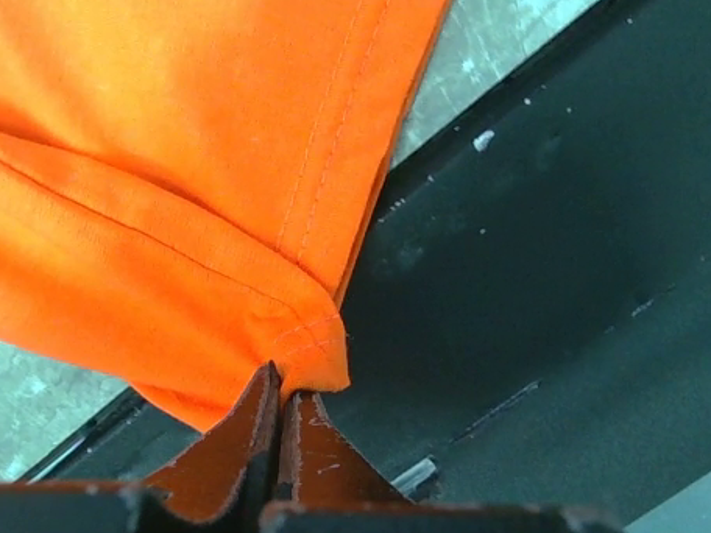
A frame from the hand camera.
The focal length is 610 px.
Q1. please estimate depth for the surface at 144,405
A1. Around 16.6 cm.

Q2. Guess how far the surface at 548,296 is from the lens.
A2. Around 16.3 cm.

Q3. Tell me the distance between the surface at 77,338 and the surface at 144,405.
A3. Around 2.8 cm.

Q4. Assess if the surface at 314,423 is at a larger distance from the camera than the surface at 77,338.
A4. Nope.

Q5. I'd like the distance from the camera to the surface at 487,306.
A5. Around 16.3 cm.

